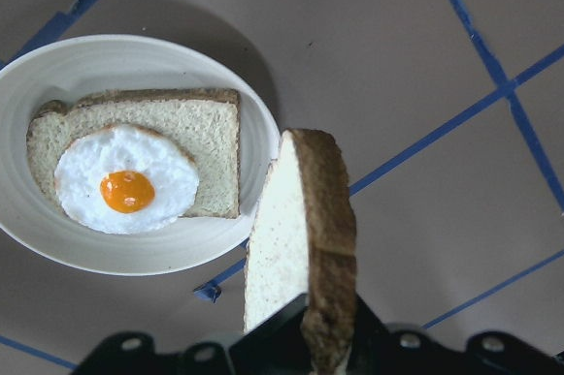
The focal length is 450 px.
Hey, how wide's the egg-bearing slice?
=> 92 mm
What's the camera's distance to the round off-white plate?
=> 267 mm
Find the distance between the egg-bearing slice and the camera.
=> 294 mm
